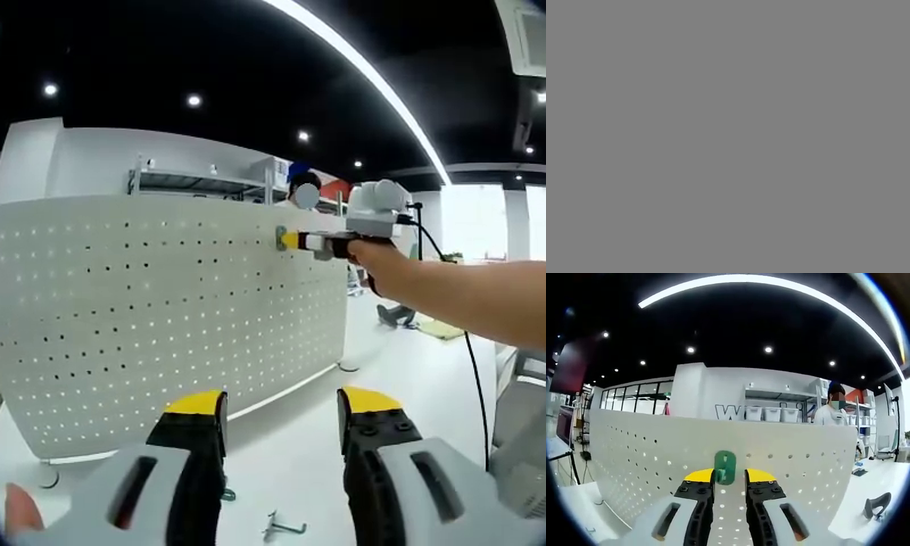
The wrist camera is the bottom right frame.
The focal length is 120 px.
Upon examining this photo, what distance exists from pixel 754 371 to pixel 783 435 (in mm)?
2842

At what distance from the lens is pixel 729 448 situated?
0.14m

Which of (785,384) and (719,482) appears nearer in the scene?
(719,482)

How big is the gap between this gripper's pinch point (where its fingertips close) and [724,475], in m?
0.03

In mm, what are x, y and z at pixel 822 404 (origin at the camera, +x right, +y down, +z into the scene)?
(1977, -197, 2020)

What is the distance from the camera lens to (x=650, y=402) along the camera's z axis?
338.8 cm

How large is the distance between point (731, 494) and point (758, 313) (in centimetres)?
242.2

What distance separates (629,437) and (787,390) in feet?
7.46

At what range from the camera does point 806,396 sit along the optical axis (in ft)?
6.79

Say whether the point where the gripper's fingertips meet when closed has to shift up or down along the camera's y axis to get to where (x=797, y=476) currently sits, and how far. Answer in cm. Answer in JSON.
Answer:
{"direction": "down", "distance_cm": 2.5}

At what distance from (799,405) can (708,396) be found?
2.18 m

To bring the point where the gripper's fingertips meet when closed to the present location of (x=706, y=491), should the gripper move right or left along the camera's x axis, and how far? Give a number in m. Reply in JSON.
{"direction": "left", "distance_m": 0.027}

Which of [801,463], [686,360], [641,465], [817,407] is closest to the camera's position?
[801,463]

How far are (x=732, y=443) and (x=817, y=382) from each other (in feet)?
9.21

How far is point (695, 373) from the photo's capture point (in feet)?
8.41

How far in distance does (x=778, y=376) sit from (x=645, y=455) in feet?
9.79

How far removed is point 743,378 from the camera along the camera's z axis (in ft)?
8.91

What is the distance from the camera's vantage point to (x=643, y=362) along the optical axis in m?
2.44

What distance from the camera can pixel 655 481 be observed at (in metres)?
0.14

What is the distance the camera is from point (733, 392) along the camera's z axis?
2.68 m

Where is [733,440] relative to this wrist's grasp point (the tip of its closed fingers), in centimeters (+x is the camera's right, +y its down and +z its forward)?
(-0.7, -2.4, 0.8)

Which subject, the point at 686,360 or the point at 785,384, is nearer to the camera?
the point at 785,384

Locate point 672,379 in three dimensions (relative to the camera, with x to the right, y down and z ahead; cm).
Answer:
(-181.6, -109.3, 336.0)

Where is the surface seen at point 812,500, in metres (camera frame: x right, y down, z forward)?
(0.121, 0.127, 0.111)

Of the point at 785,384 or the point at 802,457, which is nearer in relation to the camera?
the point at 802,457

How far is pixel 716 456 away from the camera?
13.5 cm

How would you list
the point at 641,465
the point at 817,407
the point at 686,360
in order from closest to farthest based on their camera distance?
1. the point at 641,465
2. the point at 817,407
3. the point at 686,360
